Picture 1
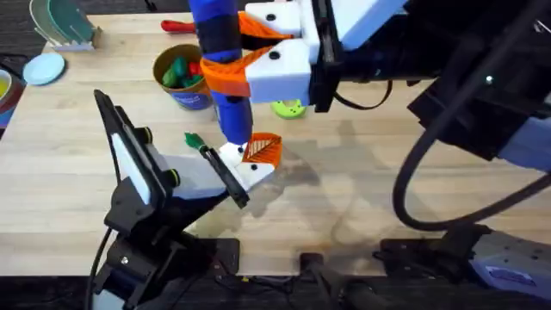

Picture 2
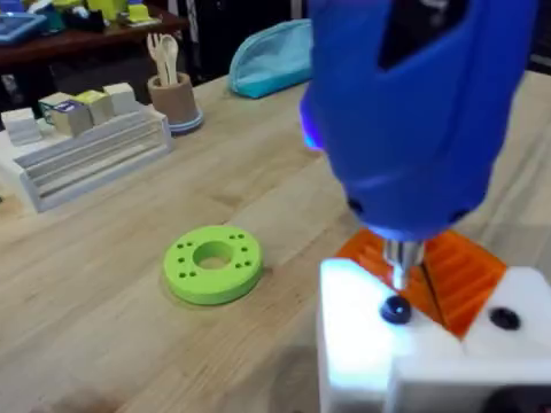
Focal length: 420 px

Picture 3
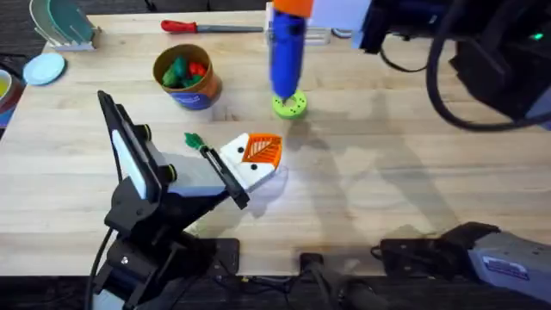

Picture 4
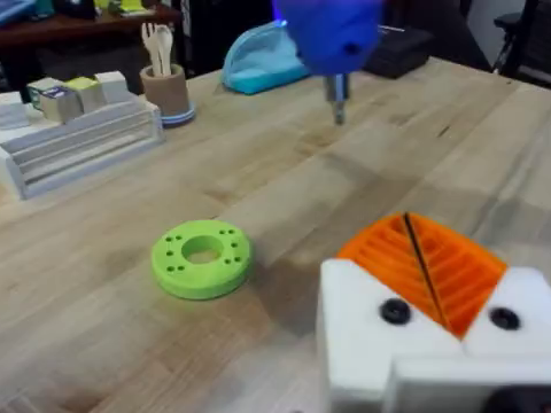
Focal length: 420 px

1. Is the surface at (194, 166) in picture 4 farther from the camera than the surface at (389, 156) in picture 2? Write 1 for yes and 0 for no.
1
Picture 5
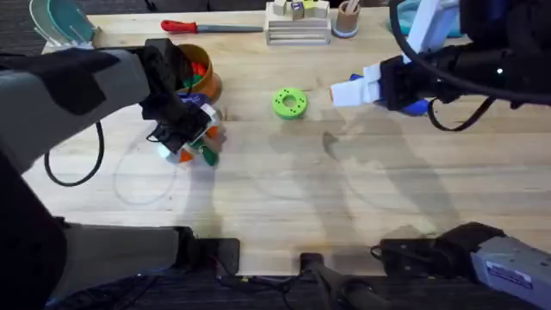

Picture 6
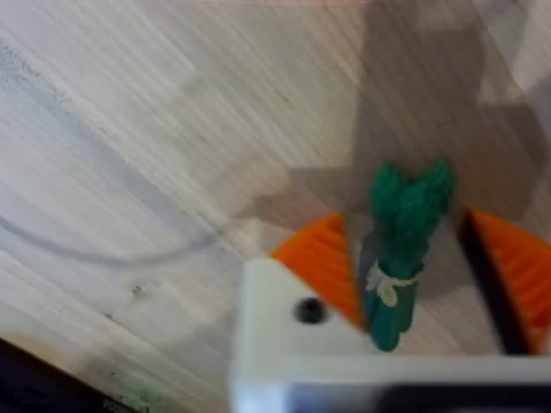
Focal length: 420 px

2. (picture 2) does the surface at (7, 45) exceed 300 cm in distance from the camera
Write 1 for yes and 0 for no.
0
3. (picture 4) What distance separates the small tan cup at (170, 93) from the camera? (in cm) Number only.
58.7
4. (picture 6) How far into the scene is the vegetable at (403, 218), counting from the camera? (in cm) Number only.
16.4
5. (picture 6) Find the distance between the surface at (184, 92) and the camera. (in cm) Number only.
16.6
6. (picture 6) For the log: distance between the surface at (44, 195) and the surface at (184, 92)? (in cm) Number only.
8.4
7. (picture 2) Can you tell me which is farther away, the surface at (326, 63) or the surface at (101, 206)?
surface at (101, 206)
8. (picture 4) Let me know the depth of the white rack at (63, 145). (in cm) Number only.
49.4
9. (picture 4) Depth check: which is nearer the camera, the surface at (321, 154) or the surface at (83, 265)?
surface at (83, 265)
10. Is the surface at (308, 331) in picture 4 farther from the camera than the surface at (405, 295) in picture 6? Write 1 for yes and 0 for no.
1
